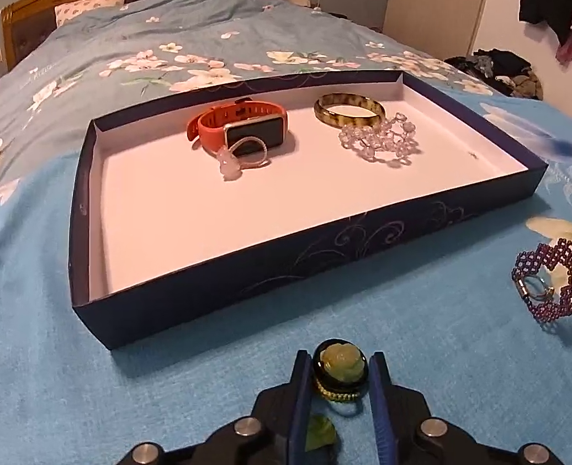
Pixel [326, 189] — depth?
Pixel [326, 189] appears at a camera distance of 205 mm.

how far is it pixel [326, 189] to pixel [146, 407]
A straight line from pixel [326, 189] to pixel [146, 407] would be 154 mm long.

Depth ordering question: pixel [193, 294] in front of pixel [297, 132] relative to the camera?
yes

